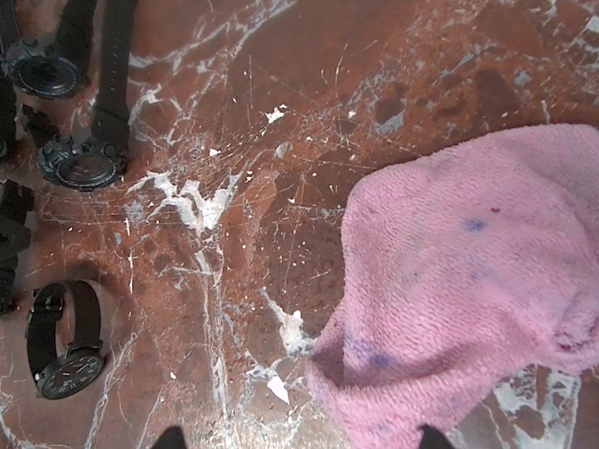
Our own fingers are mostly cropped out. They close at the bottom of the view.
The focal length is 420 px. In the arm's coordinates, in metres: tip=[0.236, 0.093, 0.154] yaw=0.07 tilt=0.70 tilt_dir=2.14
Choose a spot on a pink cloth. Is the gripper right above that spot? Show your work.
Pink cloth: at (490, 268)
Spot straight below the gripper: (385, 357)
Gap right in the image ~ 0.045 m
Gap up in the image ~ 0.037 m
Image right, in the arm's axes = (cos(yaw), sin(yaw)) = (cos(0.07), sin(0.07)) = (0.998, 0.070)
Image up, in the arm's axes = (-sin(yaw), cos(yaw)) = (-0.070, 0.998)
Move = gap right * image right + gap up * image up = 0.045 * (0.998, 0.070) + 0.037 * (-0.070, 0.998) = (0.042, 0.040) m
Goal = tip + move = (0.236, 0.093) + (0.042, 0.040) = (0.278, 0.133) m
Distance to move = sqrt(0.042**2 + 0.040**2) = 0.058 m
Lined up (within 0.02 m)? 0.058 >= 0.02, so no
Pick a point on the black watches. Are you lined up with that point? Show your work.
Black watches: at (76, 165)
Spot straight below the gripper: (385, 357)
Gap right in the image ~ -0.212 m
Gap up in the image ~ 0.100 m
Image right, in the arm's axes = (cos(yaw), sin(yaw)) = (cos(0.07), sin(0.07)) = (0.998, 0.070)
Image up, in the arm's axes = (-sin(yaw), cos(yaw)) = (-0.070, 0.998)
Move = gap right * image right + gap up * image up = -0.212 * (0.998, 0.070) + 0.100 * (-0.070, 0.998) = (-0.219, 0.085) m
Goal = tip + move = (0.236, 0.093) + (-0.219, 0.085) = (0.017, 0.178) m
Distance to move = sqrt((-0.219)**2 + 0.085**2) = 0.235 m
Lined up (within 0.02 m)? 0.235 >= 0.02, so no
